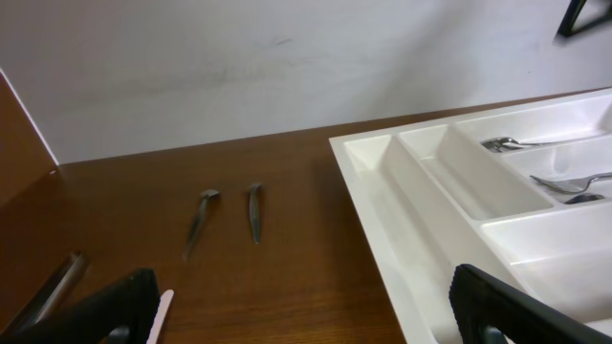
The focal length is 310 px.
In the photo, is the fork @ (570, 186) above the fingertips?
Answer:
Yes
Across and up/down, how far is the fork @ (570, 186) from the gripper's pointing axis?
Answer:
Right: 12.1 inches / down: 3.9 inches
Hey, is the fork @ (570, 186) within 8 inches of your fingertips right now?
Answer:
No
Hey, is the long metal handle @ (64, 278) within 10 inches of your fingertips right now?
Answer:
No
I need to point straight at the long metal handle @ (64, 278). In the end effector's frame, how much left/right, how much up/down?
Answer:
Left: 10.7 inches / down: 7.3 inches
